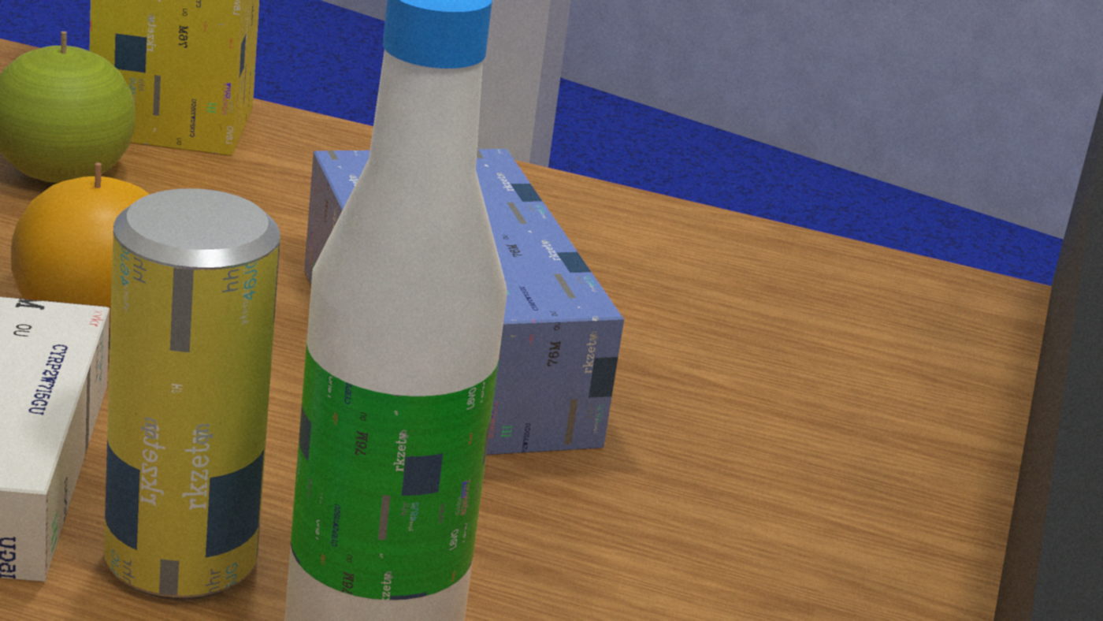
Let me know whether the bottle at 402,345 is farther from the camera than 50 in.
No
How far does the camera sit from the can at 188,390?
About 25.8 in
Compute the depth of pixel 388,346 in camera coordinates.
About 23.8 in
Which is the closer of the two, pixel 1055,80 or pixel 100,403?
Pixel 100,403
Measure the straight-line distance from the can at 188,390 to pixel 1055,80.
About 111.1 in
